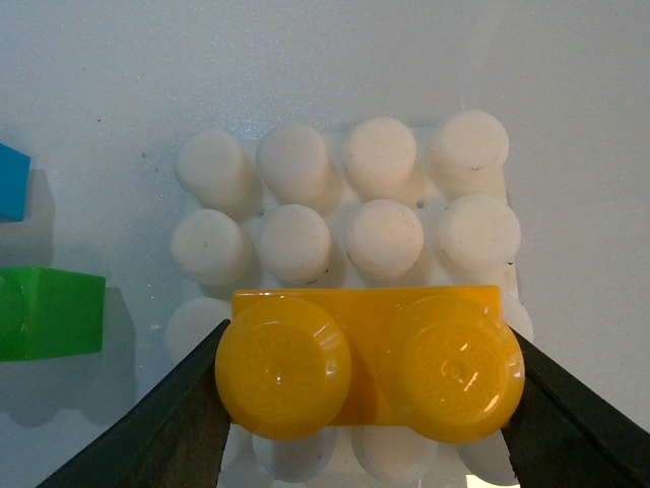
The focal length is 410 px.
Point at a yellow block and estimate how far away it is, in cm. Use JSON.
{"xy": [366, 362], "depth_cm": 8.4}
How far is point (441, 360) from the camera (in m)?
0.069
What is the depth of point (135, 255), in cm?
17.1
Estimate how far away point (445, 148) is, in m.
0.138
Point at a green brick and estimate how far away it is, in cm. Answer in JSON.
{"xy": [52, 313], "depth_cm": 13.7}
